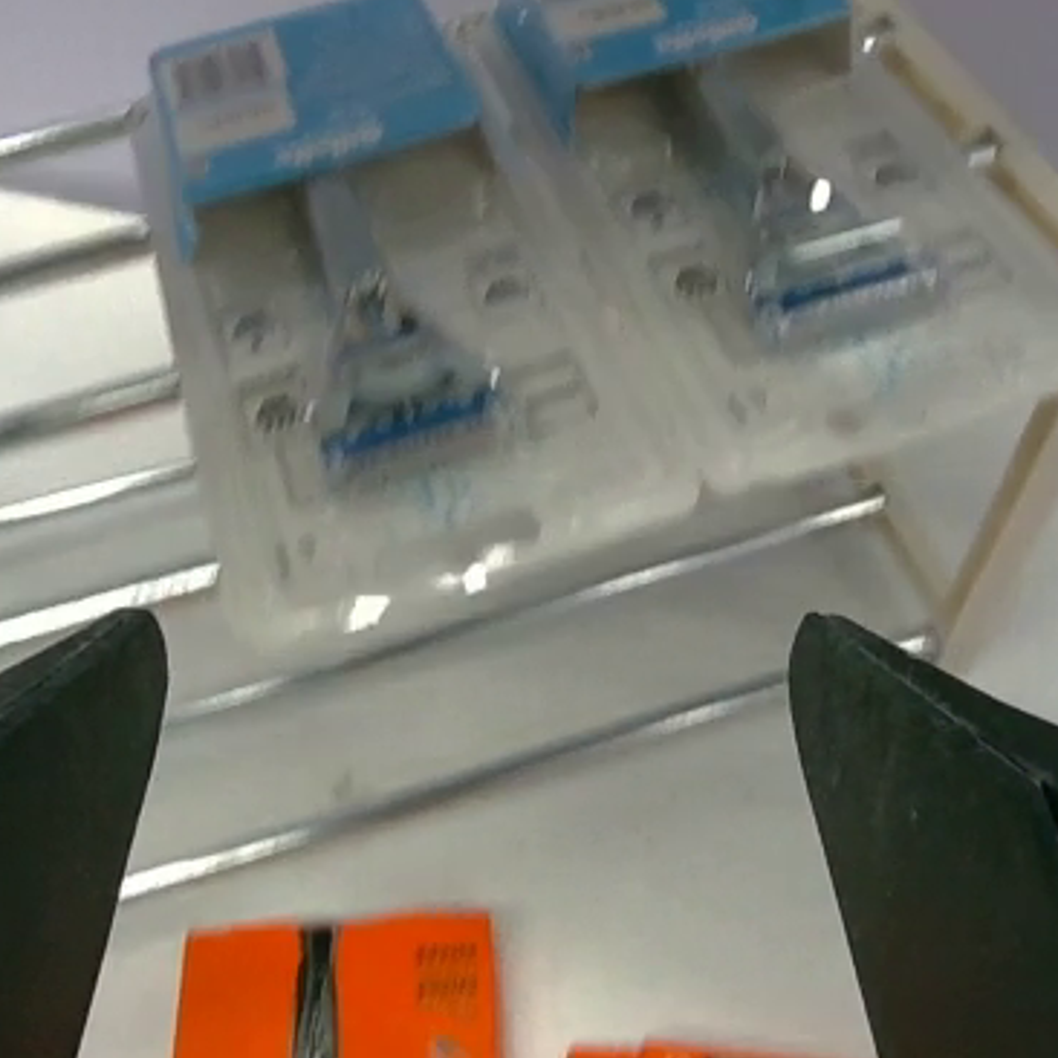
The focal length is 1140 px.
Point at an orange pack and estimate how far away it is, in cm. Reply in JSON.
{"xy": [339, 1044], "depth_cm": 33.9}
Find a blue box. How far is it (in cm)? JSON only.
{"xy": [614, 4], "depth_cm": 31.4}
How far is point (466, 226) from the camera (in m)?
0.291
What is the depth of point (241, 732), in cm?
43.0
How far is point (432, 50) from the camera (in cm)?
31.2
